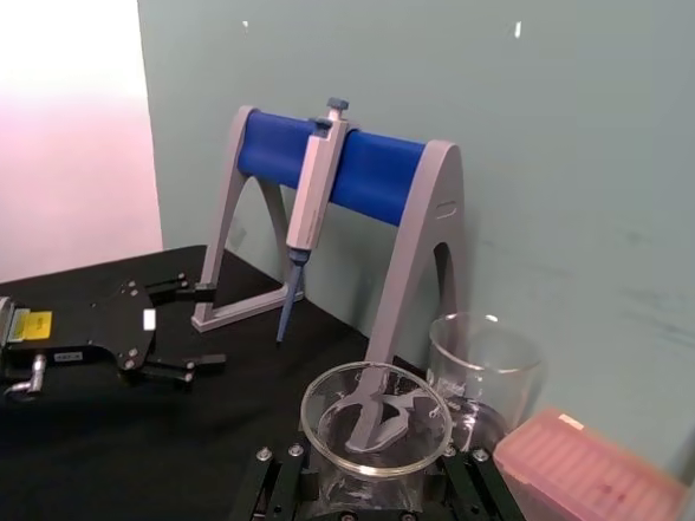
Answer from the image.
**Question:** Could you check if the point at <313, 90> is closer to the camera than 93 centimetres? Write 1 for yes and 0 for no.
**Answer:** 1

**Question:** What's the distance to the point at <611, 150> from the camera position? A rough figure will do. Say it as you would aloud.
**Answer:** thirty-five centimetres

**Question:** If I'm looking through this camera, how far away is the point at <25, 462>? A rough figure will do. Say it as you would aloud.
**Answer:** thirty-eight centimetres

**Question:** closer one? the point at <618, 12> / the point at <539, 334>
**Answer:** the point at <618, 12>

**Question:** So how far away from us is the point at <558, 213> in this picture? A rough figure will do. Say it as you would aloud.
**Answer:** thirty-nine centimetres

**Question:** Quick sanity check: the point at <624, 421> more than 29 centimetres out from the camera? Write 1 for yes and 0 for no.
**Answer:** 1

**Question:** What's the spatial distance between the point at <313, 90> and the point at <558, 213>? A rough figure will do. Say it as you would aloud.
**Answer:** thirty-four centimetres

**Question:** Kindly provide the distance between the point at <539, 334> and the point at <618, 12>. A rough figure will do. Say it as you would aloud.
**Answer:** twenty-six centimetres

